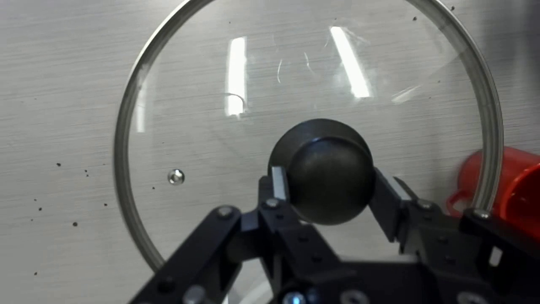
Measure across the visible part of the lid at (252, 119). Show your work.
Physical span ≈ 24.2 cm
Edges: (115, 145), (490, 76)
Apparent span = √((490 − 115)² + (145 − 76)²) = 381 px
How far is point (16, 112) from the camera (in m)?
0.357
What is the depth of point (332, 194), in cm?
15.2
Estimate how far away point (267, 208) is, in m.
0.123
